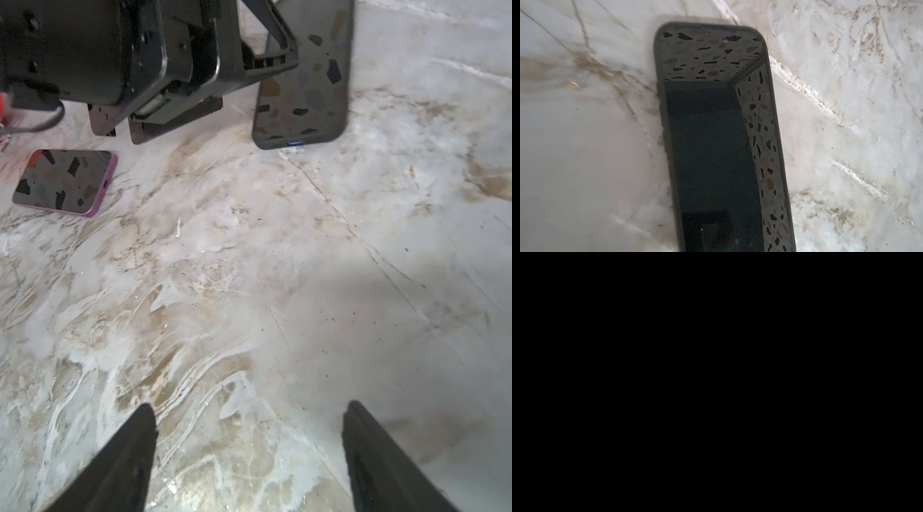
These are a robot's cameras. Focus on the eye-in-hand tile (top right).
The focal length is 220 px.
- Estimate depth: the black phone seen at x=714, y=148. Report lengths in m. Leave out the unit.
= 0.136
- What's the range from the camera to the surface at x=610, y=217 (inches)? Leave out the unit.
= 4.5
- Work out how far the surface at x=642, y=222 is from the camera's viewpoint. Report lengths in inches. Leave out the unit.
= 4.8
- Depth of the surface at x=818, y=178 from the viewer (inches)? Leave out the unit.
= 6.7
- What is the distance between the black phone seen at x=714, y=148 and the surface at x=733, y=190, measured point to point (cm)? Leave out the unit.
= 2.7
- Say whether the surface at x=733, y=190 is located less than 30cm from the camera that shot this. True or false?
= true
